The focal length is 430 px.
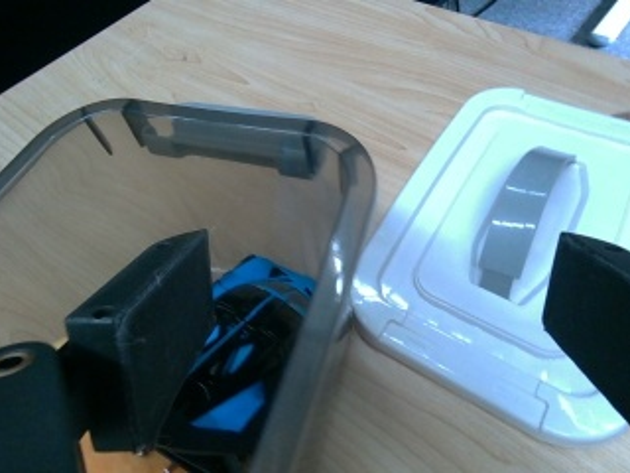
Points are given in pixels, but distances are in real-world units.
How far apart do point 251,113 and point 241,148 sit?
17mm

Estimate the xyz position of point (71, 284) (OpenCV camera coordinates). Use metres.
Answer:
(-0.150, 0.030, 0.271)

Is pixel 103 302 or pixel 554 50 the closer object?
pixel 103 302

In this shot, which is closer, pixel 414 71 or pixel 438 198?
pixel 438 198

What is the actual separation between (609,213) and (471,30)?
23.5 cm

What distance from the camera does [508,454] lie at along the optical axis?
21.2 centimetres

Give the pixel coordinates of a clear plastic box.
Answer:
(353, 198)

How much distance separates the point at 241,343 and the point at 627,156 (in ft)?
0.957

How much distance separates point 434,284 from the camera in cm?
26.5

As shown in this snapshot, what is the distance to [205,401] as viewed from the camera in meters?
0.185

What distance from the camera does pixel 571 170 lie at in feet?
0.955

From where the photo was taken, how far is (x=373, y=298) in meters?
0.261

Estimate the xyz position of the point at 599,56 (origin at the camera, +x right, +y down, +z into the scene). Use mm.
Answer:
(250, -158, 361)

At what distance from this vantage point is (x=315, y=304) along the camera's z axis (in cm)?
13.7

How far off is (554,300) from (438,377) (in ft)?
0.516

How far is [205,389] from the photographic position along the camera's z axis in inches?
7.37

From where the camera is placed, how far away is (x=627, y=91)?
1.095ft

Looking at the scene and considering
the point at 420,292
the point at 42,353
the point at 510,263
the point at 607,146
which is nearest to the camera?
the point at 42,353
